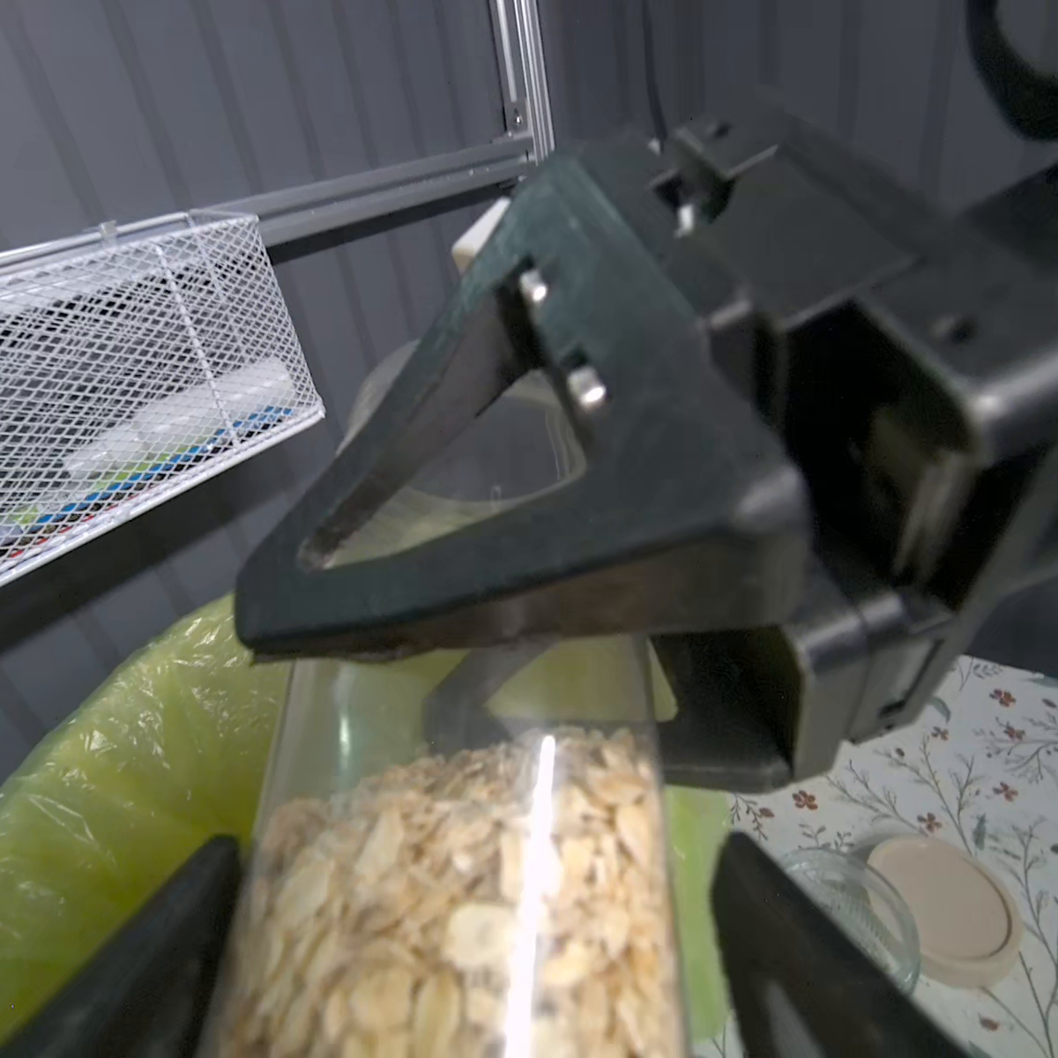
Can the hand, opened 10 cm, get around the beige lid? Write 1 for yes and 0 for no. Answer: 1
Work out how far the tall jar is from the camera's viewpoint. In centimetres, please. Answer: 7.0 cm
At what distance from the camera does the beige lid appear? In centimetres, please. Answer: 36.9 cm
